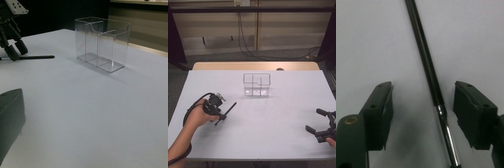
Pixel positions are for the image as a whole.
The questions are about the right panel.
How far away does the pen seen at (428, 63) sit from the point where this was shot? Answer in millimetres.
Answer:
Roughly 112 millimetres from the viewpoint.
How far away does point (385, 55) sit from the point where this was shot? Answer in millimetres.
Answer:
Roughly 112 millimetres from the viewpoint.
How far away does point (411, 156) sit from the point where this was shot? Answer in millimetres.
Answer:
Roughly 106 millimetres from the viewpoint.
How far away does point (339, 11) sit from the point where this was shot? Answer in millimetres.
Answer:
Roughly 111 millimetres from the viewpoint.
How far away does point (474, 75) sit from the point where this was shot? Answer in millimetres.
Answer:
Roughly 117 millimetres from the viewpoint.
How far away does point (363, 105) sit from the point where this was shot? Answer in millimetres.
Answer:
Roughly 106 millimetres from the viewpoint.
